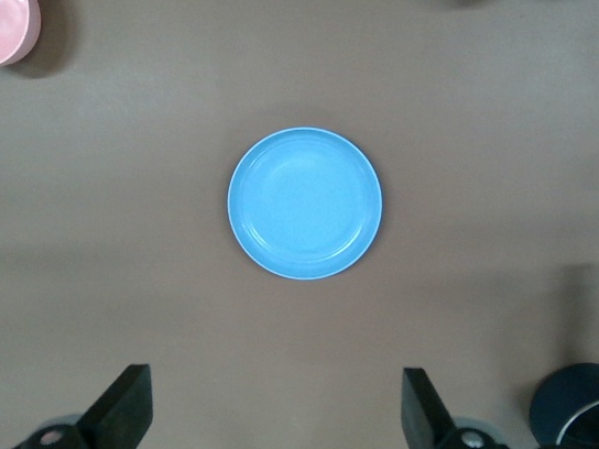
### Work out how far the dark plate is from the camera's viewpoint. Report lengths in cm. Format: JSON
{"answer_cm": null}

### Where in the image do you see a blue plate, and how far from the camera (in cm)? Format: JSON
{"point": [305, 203], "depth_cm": 57.2}

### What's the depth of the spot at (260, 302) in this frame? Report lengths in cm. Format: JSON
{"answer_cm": 61.1}

